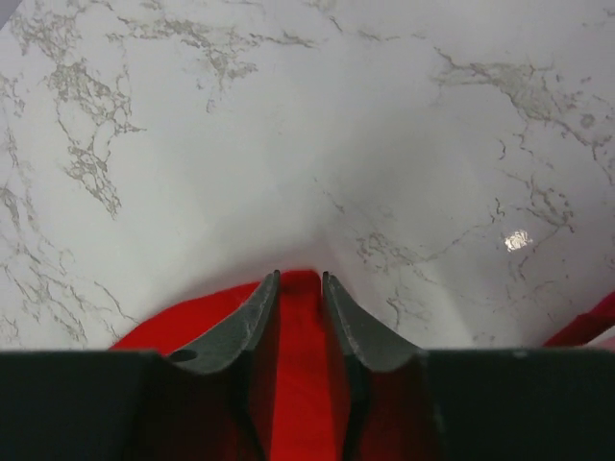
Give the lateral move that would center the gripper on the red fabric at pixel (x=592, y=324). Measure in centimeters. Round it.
10 centimeters to the right
